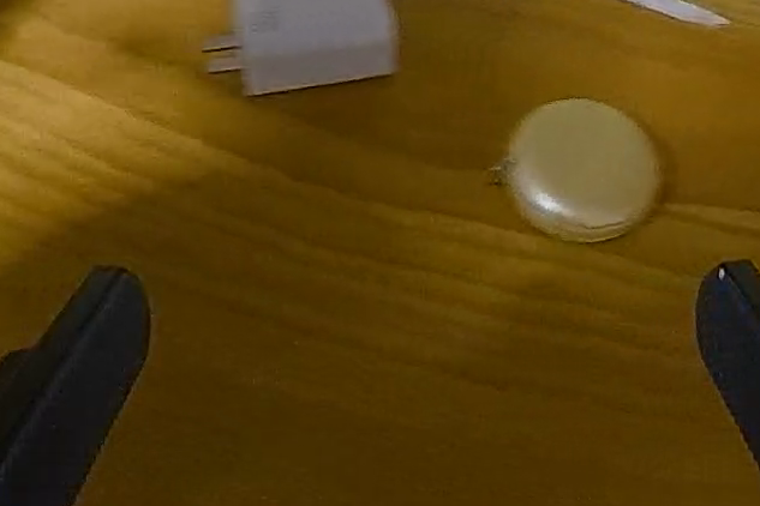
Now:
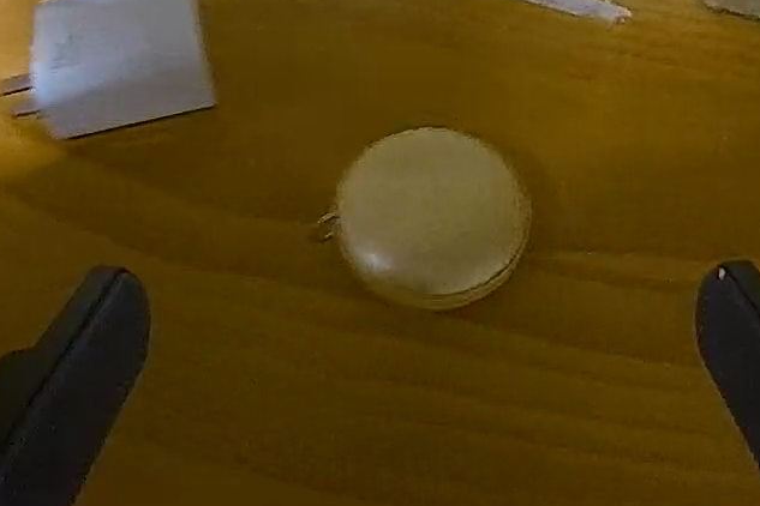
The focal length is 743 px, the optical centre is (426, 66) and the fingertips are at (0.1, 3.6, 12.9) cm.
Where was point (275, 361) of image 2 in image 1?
[453, 281]
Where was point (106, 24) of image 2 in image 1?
out of view
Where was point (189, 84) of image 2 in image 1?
[375, 54]
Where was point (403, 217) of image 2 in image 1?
[562, 167]
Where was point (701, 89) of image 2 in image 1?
out of view
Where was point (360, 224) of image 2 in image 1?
[527, 172]
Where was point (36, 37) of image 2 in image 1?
[234, 5]
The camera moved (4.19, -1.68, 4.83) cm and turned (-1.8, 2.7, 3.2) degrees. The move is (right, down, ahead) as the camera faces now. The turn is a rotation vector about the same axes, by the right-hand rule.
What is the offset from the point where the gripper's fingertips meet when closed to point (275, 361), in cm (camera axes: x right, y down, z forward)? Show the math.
Same point in image 1: (453, 281)
Lens distortion: too large to triangulate
Estimated depth ≈ 18.2 cm
Right of the camera ≈ -4.0 cm
Down from the camera ≈ 7.8 cm
Offset = (right, down, depth) - fingertips = (-4.0, 7.8, 18.2) - (0.1, 3.6, 12.9) = (-4.1, 4.2, 5.3) cm
Is that point where the fingertips would close? no
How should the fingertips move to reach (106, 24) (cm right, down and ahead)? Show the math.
Same point in image 1: out of view, so can't triangulate
Estimated depth ≈ 21.9 cm
Right of the camera ≈ -10.1 cm
Down from the camera ≈ -1.3 cm
Offset = (right, down, depth) - fingertips = (-10.1, -1.3, 21.9) - (0.1, 3.6, 12.9) = (-10.2, -4.9, 9.0) cm
Is that point where the fingertips would close? no
